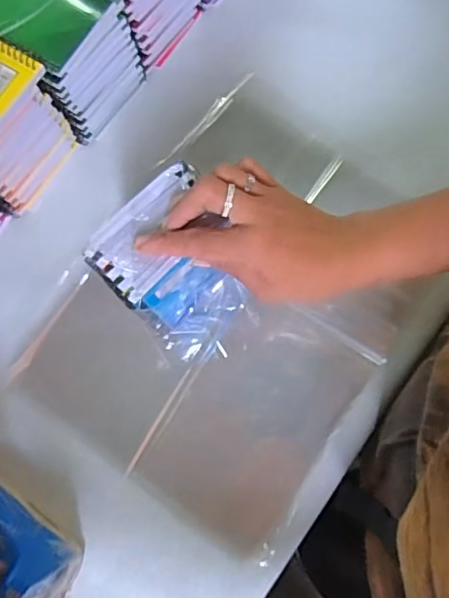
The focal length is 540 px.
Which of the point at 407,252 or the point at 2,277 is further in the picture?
the point at 2,277

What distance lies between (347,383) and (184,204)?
0.735 ft

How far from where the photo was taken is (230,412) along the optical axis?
0.462m

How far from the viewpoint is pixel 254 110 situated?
50.1 cm

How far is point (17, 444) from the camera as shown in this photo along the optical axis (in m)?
0.465

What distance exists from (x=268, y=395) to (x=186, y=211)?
198 millimetres

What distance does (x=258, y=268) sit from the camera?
0.337 m

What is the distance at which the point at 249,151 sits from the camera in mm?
505

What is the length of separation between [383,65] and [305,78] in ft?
0.257

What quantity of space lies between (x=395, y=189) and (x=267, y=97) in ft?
0.499

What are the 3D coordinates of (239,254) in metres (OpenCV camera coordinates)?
(0.010, -0.030, 0.333)

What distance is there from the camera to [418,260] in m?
0.347

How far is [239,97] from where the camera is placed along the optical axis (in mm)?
501

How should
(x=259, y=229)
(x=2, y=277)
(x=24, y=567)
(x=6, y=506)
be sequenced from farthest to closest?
1. (x=2, y=277)
2. (x=6, y=506)
3. (x=24, y=567)
4. (x=259, y=229)

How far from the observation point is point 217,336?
472 millimetres

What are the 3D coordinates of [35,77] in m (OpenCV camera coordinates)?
(-0.146, -0.174, 0.409)

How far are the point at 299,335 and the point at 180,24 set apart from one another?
33.2 cm

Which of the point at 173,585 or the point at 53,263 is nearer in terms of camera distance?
the point at 173,585

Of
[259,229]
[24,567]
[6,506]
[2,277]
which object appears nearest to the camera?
[259,229]

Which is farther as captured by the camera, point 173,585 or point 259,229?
point 173,585

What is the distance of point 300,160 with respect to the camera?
503mm

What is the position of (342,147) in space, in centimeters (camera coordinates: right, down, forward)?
(11.3, -14.6, 49.9)

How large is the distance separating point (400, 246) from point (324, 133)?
20.1 cm
